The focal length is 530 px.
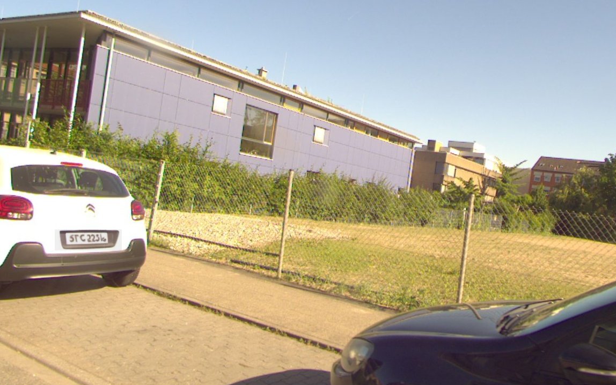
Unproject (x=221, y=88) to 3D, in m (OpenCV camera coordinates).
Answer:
(-4.58, -5.42, 29.93)

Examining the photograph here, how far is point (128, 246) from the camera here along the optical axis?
6.22 metres

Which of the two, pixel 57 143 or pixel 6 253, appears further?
pixel 57 143

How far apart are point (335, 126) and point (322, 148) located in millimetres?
2030

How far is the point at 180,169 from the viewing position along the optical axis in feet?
54.2

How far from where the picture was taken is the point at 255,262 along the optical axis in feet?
30.7

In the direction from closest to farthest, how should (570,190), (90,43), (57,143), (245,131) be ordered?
1. (57,143)
2. (90,43)
3. (245,131)
4. (570,190)

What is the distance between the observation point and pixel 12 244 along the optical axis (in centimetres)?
544

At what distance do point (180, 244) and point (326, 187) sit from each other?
12244 mm

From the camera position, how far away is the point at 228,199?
1817 cm

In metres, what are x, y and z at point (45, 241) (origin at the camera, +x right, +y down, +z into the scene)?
(-2.50, 0.46, 5.57)

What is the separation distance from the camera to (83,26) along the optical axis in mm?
24380

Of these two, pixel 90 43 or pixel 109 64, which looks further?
pixel 90 43

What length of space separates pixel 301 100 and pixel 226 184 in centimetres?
1727

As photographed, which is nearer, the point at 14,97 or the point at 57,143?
the point at 57,143

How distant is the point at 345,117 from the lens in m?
38.8

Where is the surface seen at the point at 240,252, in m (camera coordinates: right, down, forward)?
(-1.20, 1.07, 9.99)

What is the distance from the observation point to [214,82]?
104 ft

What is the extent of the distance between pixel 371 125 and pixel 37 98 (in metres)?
22.2

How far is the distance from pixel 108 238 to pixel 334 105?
33167 millimetres

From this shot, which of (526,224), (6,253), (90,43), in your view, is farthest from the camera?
(526,224)

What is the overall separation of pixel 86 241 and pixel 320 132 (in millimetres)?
31693

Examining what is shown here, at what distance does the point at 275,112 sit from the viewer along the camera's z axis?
109 feet
